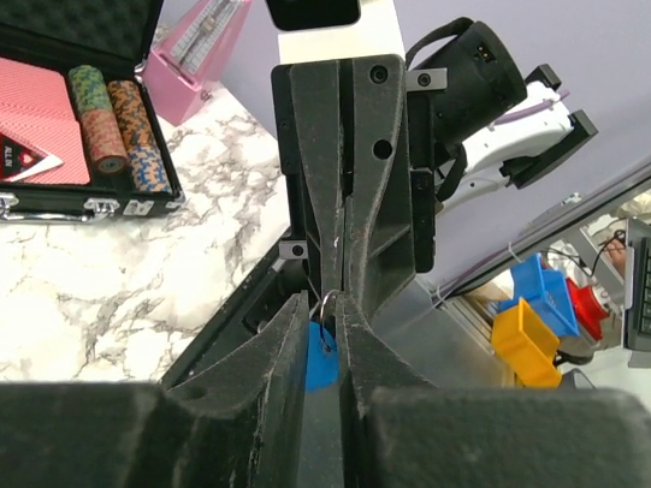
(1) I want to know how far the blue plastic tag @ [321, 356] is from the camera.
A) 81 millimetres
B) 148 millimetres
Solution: B
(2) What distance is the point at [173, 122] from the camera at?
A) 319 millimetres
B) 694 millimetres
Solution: B
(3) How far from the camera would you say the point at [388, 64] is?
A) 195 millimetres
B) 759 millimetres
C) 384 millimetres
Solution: A
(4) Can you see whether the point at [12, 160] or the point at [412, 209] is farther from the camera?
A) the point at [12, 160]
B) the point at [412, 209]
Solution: A
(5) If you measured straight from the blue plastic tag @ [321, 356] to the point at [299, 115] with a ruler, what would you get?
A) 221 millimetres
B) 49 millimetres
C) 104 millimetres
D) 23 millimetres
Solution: C
